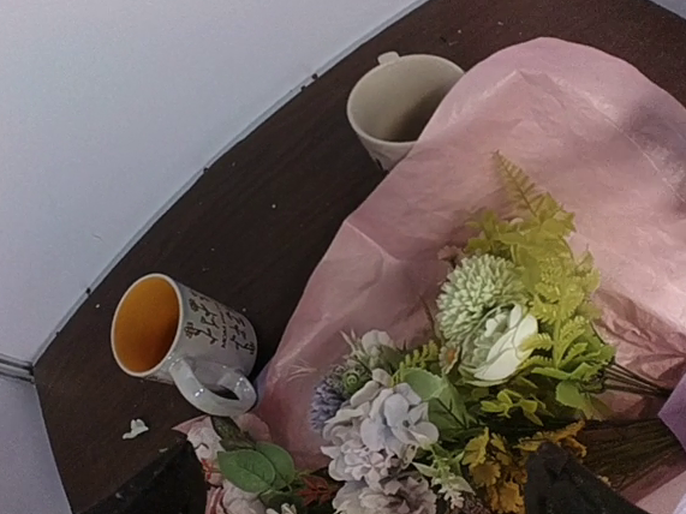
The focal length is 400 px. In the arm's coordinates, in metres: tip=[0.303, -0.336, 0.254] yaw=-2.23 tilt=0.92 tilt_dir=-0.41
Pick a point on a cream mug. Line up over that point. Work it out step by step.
Cream mug: pixel (395, 97)
Spot straight below the gripper: (435, 454)
Gap right in the image ~ -0.011 m
Gap up in the image ~ 0.262 m
Image right, in the arm's axes = (cos(yaw), sin(yaw)) = (cos(-2.23), sin(-2.23)) = (-0.612, -0.790)
Image up, in the arm's axes = (-sin(yaw), cos(yaw)) = (0.790, -0.612)
Move = gap right * image right + gap up * image up = -0.011 * (-0.612, -0.790) + 0.262 * (0.790, -0.612) = (0.214, -0.152) m
Target = tip + move = (0.303, -0.336) + (0.214, -0.152) = (0.517, -0.488) m
Distance to move = sqrt(0.214**2 + (-0.152)**2) = 0.262 m
Already lined up (within 0.02 m)? 0.262 >= 0.02, so no
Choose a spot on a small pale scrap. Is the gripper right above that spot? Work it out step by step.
Small pale scrap: pixel (137, 425)
Spot straight below the gripper: (435, 454)
Gap right in the image ~ -0.349 m
Gap up in the image ~ 0.005 m
Image right, in the arm's axes = (cos(yaw), sin(yaw)) = (cos(-2.23), sin(-2.23)) = (-0.612, -0.790)
Image up, in the arm's axes = (-sin(yaw), cos(yaw)) = (0.790, -0.612)
Move = gap right * image right + gap up * image up = -0.349 * (-0.612, -0.790) + 0.005 * (0.790, -0.612) = (0.218, 0.273) m
Target = tip + move = (0.303, -0.336) + (0.218, 0.273) = (0.521, -0.063) m
Distance to move = sqrt(0.218**2 + 0.273**2) = 0.349 m
Lined up (within 0.02 m)? 0.349 >= 0.02, so no
